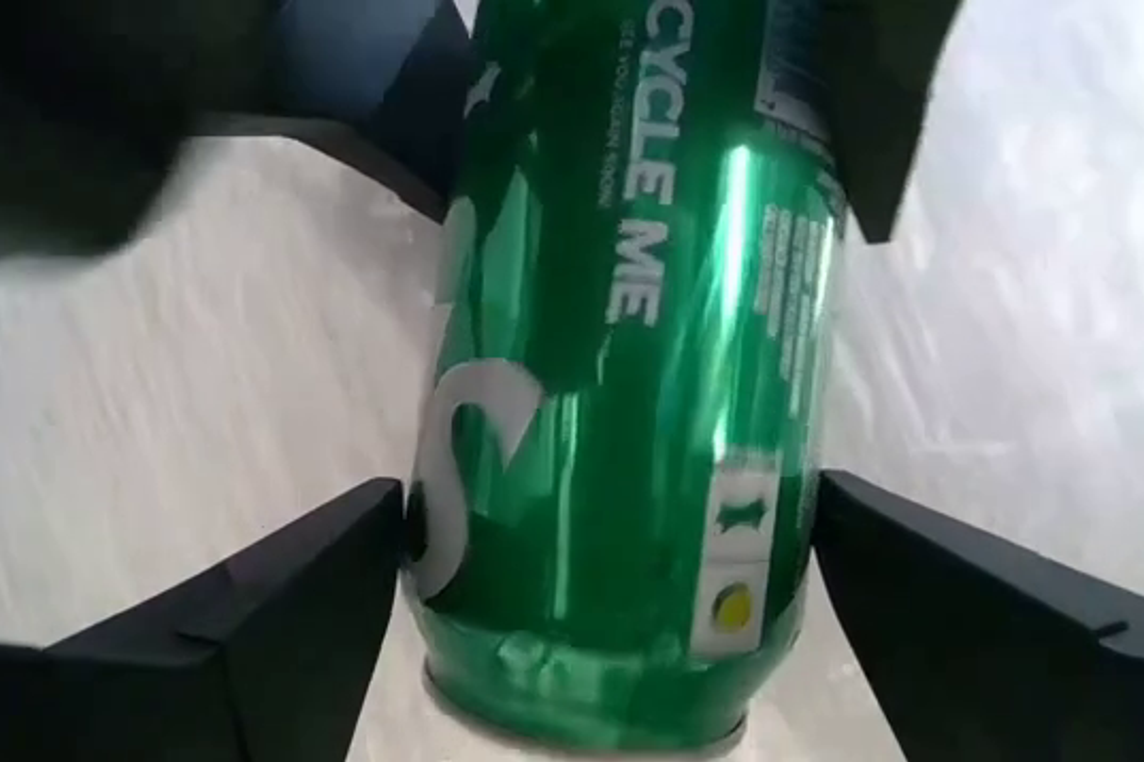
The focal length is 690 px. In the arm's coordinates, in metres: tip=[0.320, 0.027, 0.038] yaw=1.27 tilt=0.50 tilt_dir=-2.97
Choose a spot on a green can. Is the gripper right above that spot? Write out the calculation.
Green can: at (610, 499)
Going straight down, the gripper lands at: (614, 502)
Error right in the image ≈ 0.004 m
Error up in the image ≈ 0.002 m
Image right, in the arm's axes = (cos(yaw), sin(yaw)) = (cos(1.27), sin(1.27)) = (0.296, 0.955)
Image up, in the arm's axes = (-sin(yaw), cos(yaw)) = (-0.955, 0.296)
Move = error right × image right + error up × image up = 0.004 × (0.296, 0.955) + 0.002 × (-0.955, 0.296) = (-0.001, 0.004) m
Target = tip + move = (0.320, 0.027) + (-0.001, 0.004) = (0.319, 0.031) m
Length of the move = √((-0.001)² + 0.004²) = 0.004 m
Lined up (within 0.02 m)? 0.004 < 0.02, so yes
